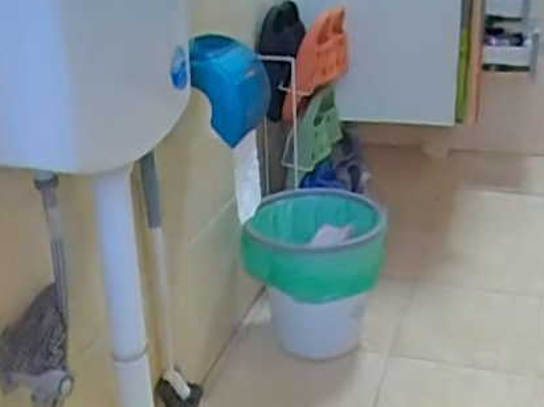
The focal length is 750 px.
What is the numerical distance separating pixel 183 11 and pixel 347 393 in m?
0.836

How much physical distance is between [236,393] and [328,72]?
65.8 cm

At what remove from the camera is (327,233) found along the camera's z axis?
1385 millimetres

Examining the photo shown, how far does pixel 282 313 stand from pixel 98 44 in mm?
698

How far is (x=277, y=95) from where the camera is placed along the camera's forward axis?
1.478m

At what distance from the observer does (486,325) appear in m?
1.489

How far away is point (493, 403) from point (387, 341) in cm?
23.7

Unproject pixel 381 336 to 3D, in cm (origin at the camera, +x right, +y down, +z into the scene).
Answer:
(21.8, 26.3, 147.7)

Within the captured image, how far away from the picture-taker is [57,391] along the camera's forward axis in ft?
2.636

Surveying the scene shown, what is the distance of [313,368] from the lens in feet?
4.696

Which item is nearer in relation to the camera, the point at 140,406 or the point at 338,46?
the point at 140,406

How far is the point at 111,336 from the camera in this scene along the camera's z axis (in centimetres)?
97.2

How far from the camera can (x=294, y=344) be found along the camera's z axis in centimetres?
150.5

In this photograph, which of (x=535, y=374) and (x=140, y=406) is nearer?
(x=140, y=406)

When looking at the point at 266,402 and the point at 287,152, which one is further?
the point at 287,152

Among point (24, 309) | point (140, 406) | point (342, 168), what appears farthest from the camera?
point (342, 168)

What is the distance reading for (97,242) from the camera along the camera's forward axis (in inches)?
35.43

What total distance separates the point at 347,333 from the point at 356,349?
0.041m

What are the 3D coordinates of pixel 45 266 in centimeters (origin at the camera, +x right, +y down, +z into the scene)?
(-25.1, 7.0, 82.9)

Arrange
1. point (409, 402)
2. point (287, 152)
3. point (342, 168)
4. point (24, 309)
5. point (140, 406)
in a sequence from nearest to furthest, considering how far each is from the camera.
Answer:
point (24, 309), point (140, 406), point (409, 402), point (287, 152), point (342, 168)

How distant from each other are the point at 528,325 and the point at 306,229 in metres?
0.477

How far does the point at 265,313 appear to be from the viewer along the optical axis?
4.816ft

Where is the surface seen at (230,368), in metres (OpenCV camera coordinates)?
(-0.080, 0.322, 1.457)
